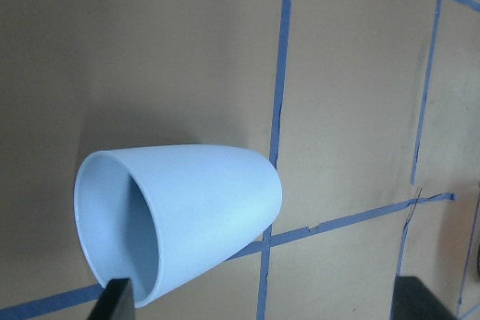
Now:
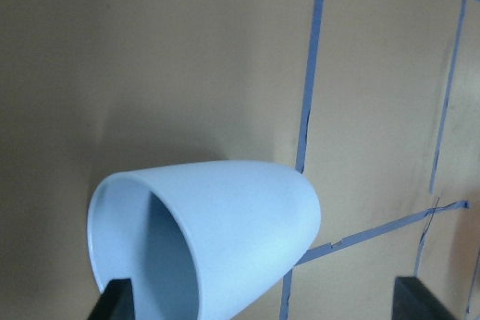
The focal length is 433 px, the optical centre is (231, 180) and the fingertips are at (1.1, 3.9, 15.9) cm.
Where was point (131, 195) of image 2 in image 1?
[112, 172]
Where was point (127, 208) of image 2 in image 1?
[108, 184]
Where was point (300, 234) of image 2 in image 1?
[261, 214]
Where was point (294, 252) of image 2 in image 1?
[253, 231]
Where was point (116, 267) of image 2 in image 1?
[101, 237]
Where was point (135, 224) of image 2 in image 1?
[116, 198]
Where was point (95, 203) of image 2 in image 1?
[80, 178]
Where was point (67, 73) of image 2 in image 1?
[61, 62]
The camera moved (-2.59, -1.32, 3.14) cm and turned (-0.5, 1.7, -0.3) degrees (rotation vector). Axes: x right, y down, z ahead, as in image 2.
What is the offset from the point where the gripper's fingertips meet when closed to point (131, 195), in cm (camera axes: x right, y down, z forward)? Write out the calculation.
In image 1: (112, 172)
Lens distortion: small
With the camera's turn undone = (112, 172) rotated by (0.5, -1.7, 0.3) degrees = (98, 167)
Shift in x = 98 - 131 = -33 px
Pixels from centre = 98 - 231 = -133 px
Depth = (focal length * move right - pixels from centre * move ahead) / shift = (433 * (-2.59) - (-133) * 3.14) / (-33) = (-1121.47 - (-417.62)) / (-33) = -703.85 / (-33) = 21.3 cm
Right of the camera = (x - centre x) * depth / focal length = (131 - 231) * 21.3 / 433 = -4.9 cm
Down from the camera = (y - centre y) * depth / focal length = (195 - 180) * 21.3 / 433 = 0.7 cm
Offset = (right, down, depth) - fingertips = (-4.9, 0.7, 21.3) - (1.1, 3.9, 15.9) = (-6.0, -3.2, 5.4) cm
Between the fingers? no
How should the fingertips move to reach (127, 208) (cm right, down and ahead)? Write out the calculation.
In image 1: (108, 184)
Lens distortion: small
With the camera's turn undone = (108, 184) rotated by (0.5, -1.7, 0.3) degrees = (94, 180)
Shift in x = 94 - 127 = -33 px
Pixels from centre = 94 - 231 = -137 px
Depth = (focal length * move right - pixels from centre * move ahead) / shift = (433 * (-2.59) - (-137) * 3.14) / (-33) = (-1121.47 - (-430.18)) / (-33) = -691.29 / (-33) = 20.9 cm
Right of the camera = (x - centre x) * depth / focal length = (127 - 231) * 20.9 / 433 = -5.0 cm
Down from the camera = (y - centre y) * depth / focal length = (208 - 180) * 20.9 / 433 = 1.4 cm
Offset = (right, down, depth) - fingertips = (-5.0, 1.4, 20.9) - (1.1, 3.9, 15.9) = (-6.1, -2.5, 5.0) cm
Between the fingers? no
